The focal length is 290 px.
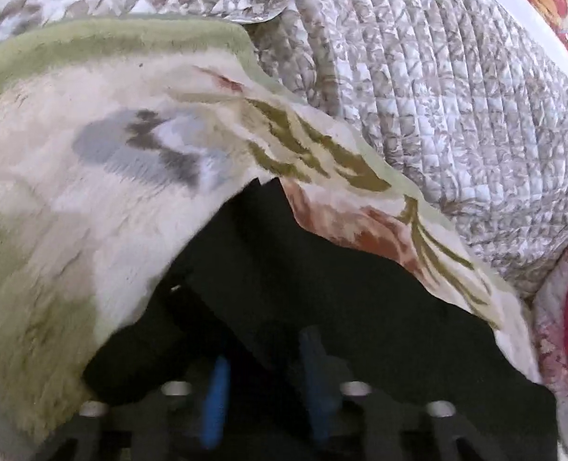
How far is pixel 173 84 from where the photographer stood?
20.8 cm

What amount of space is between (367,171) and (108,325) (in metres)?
0.355

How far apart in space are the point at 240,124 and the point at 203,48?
0.150m

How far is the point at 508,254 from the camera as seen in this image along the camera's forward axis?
48.8 cm

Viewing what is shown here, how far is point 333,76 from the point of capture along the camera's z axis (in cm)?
40.8

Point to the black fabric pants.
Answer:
(362,310)

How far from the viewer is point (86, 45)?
0.425 feet

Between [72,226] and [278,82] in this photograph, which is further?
[278,82]

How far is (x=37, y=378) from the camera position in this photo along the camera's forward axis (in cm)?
5.3

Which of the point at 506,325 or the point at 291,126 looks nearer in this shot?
the point at 291,126

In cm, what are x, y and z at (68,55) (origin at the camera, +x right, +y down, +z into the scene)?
(-13.3, -11.8, 11.9)

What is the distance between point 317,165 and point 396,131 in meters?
0.244

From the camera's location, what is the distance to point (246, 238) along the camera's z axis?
14.1 cm

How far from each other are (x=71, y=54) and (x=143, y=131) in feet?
0.277

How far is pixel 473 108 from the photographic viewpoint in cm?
40.9

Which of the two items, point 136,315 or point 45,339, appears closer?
point 45,339

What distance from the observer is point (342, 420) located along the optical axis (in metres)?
0.062

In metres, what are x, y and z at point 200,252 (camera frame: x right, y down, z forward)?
(-0.036, 0.009, 0.121)
